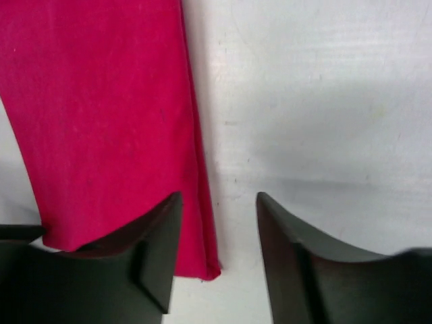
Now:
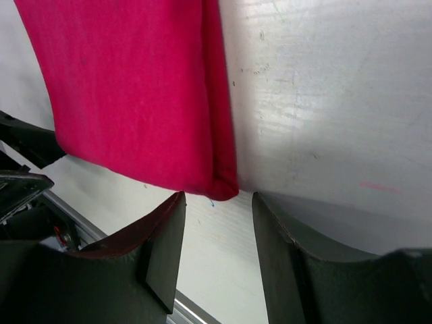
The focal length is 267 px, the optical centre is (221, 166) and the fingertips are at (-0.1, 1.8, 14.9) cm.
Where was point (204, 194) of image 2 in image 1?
[199, 278]
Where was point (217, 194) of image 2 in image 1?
[208, 276]
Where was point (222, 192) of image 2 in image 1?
[211, 275]
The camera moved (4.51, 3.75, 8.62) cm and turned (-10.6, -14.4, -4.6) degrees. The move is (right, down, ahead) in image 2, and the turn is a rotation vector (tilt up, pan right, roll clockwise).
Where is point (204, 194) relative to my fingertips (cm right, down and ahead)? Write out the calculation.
Match in image 1: (199, 278)
Lens distortion: small
Corrected for the turn = (199, 278) rotated by (10.6, 14.4, 4.6) degrees = (259, 225)
Parallax in x = 259 - 204 = 55 px
Pixels from centre = 259 - 221 = 38 px
Depth = (focal length × move right - pixels from centre × move ahead) / parallax = (267 × 4.51 - 38 × 8.62) / 55 = (1204.17 - 327.56) / 55 = 876.61 / 55 = 15.9 cm
Right of the camera = (x - centre x) × depth / focal length = (204 - 221) × 15.9 / 267 = -1.0 cm
Down from the camera = (y - centre y) × depth / focal length = (194 - 166) × 15.9 / 267 = 1.7 cm
From the fingertips = (right, down, depth) - fingertips = (-1.0, 1.7, 15.9) - (-0.1, 1.8, 14.9) = (-0.9, -0.1, 1.0) cm
Would closing now pinch that exact spot? maybe
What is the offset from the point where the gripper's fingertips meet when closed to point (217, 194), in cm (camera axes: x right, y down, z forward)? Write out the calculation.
Match in image 1: (208, 276)
Lens distortion: small
Corrected for the turn = (208, 276) rotated by (10.6, 14.4, 4.6) degrees = (268, 224)
Parallax in x = 268 - 217 = 51 px
Pixels from centre = 268 - 221 = 47 px
Depth = (focal length × move right - pixels from centre × move ahead) / parallax = (267 × 4.51 - 47 × 8.62) / 51 = (1204.17 - 405.14) / 51 = 799.03 / 51 = 15.7 cm
Right of the camera = (x - centre x) × depth / focal length = (217 - 221) × 15.7 / 267 = -0.2 cm
Down from the camera = (y - centre y) × depth / focal length = (194 - 166) × 15.7 / 267 = 1.6 cm
From the fingertips = (right, down, depth) - fingertips = (-0.2, 1.6, 15.7) - (-0.1, 1.8, 14.9) = (-0.1, -0.2, 0.8) cm
Would closing now pinch that exact spot? maybe
